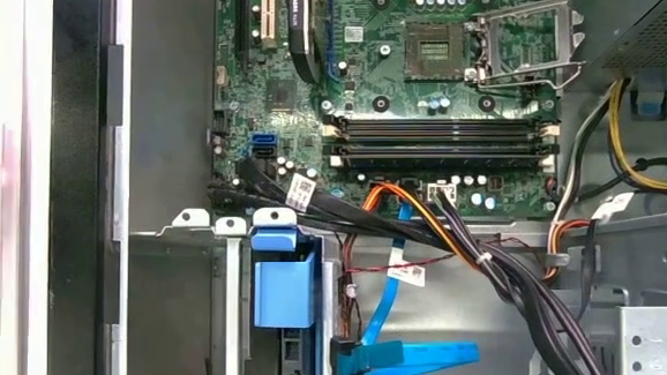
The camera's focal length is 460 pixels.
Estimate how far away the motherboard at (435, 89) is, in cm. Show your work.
Physical span ~ 24.1 cm
Edge pixels: (215, 80), (556, 95)
Apparent span = sqrt((556 - 215)**2 + (95 - 80)**2) = 341 px
Distance from the camera = focal length * physical span / apparent span = 460 * 24.1 / 341 = 32.5 cm
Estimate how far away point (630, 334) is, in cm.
17.5
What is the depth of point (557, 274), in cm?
30.3
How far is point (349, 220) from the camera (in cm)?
26.1
